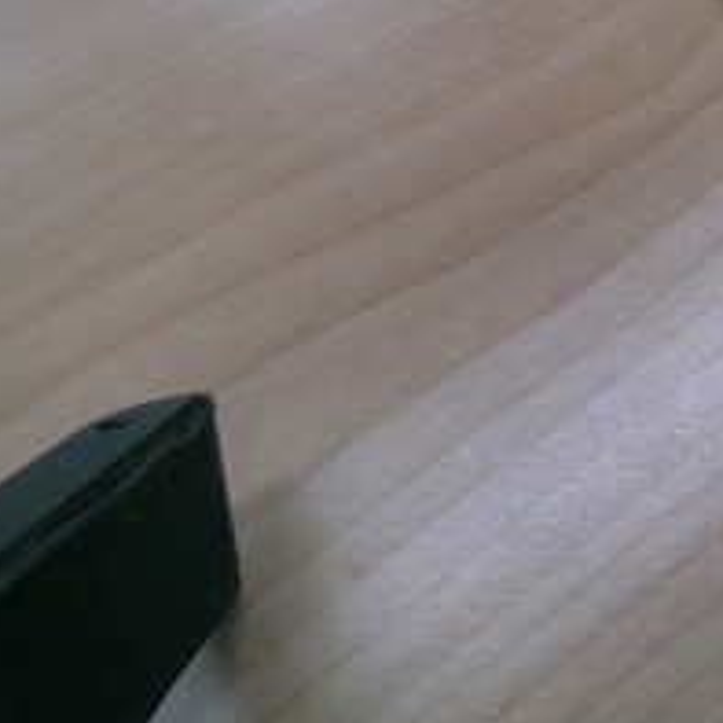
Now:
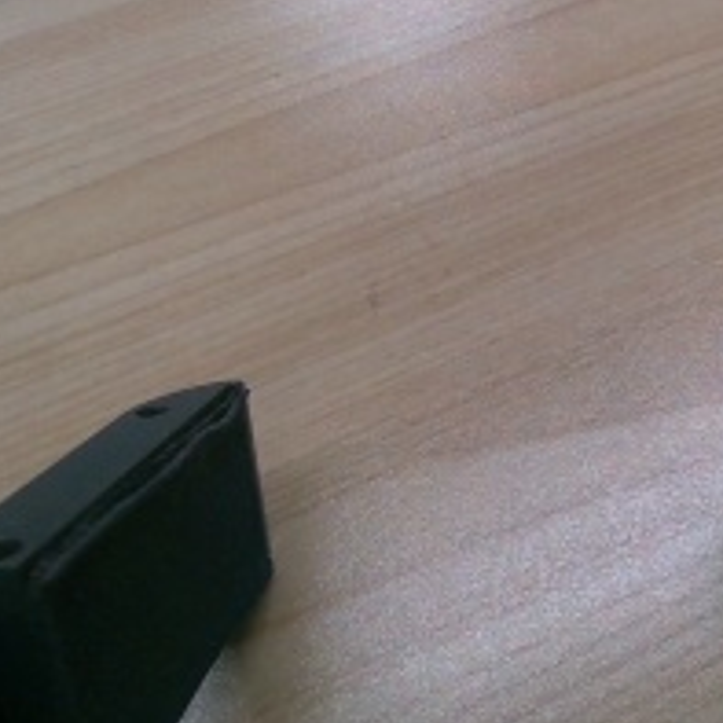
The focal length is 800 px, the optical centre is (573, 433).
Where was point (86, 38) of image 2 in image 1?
out of view
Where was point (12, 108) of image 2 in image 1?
out of view
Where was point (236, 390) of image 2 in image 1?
on the gripper
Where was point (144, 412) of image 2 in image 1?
on the gripper
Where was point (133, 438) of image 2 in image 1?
on the gripper
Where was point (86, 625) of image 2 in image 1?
on the gripper
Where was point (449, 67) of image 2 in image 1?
out of view
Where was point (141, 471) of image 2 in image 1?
on the gripper
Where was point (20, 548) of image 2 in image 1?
on the gripper
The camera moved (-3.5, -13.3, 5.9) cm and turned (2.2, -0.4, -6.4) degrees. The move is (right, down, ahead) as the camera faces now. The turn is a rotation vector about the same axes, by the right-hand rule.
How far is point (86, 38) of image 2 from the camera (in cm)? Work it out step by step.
Match in image 1: out of view, so can't triangulate
Depth ≈ 13.3 cm
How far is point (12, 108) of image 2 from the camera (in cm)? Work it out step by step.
Match in image 1: out of view, so can't triangulate
Depth ≈ 12.7 cm
